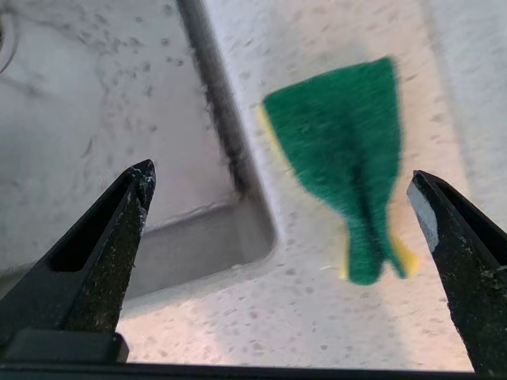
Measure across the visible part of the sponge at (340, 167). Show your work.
Physical size ≈ 9.7 cm
Endpoints: (323, 73), (363, 284)
Size in pixels = √((363 − 323)² + (284 − 73)²) = 215 px
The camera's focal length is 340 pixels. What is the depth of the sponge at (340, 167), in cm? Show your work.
Depth = focal length × physical size ÷ size in pixels = 340 × 9.7 ÷ 215 = 15.3 cm
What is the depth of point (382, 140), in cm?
14.6
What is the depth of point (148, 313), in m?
0.169
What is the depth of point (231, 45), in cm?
16.3
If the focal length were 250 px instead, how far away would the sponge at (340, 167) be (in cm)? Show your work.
Depth = focal length × physical size ÷ size in pixels = 250 × 9.7 ÷ 215 = 11.3 cm
